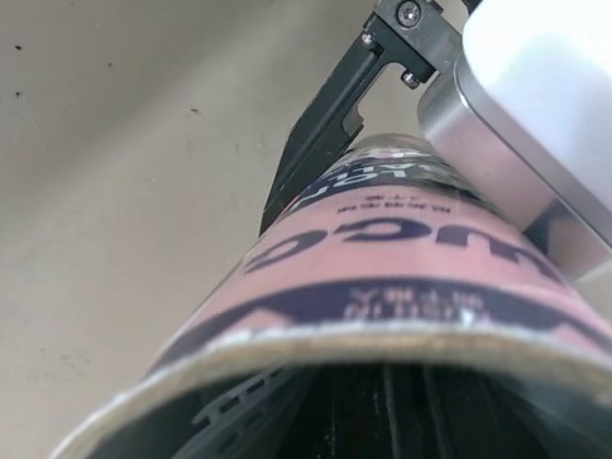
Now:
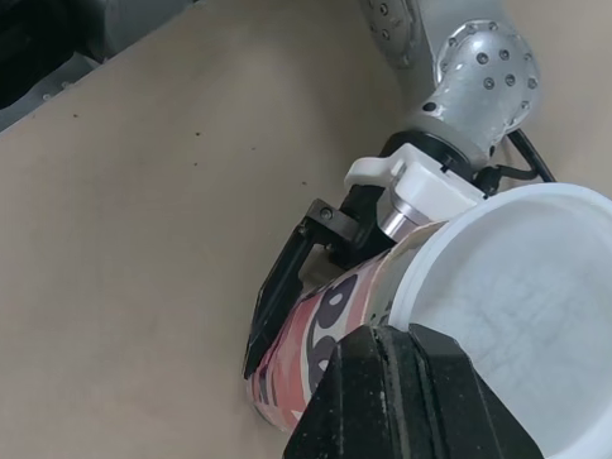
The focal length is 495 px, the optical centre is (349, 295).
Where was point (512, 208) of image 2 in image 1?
moved
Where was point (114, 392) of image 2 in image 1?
out of view
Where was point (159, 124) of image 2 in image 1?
out of view
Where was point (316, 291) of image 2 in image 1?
moved
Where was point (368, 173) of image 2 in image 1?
moved
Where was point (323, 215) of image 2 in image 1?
moved
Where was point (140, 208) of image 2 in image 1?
out of view
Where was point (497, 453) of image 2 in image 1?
on the gripper
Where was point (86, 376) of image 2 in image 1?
out of view
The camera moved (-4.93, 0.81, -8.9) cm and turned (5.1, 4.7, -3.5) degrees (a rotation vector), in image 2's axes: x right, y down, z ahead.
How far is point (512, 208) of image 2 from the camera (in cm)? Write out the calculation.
In image 1: it moved, so can't triangulate
Depth by eye ≈ 10.6 cm
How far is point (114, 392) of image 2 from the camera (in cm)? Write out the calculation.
In image 1: out of view, so can't triangulate
Depth by eye ≈ 21.1 cm
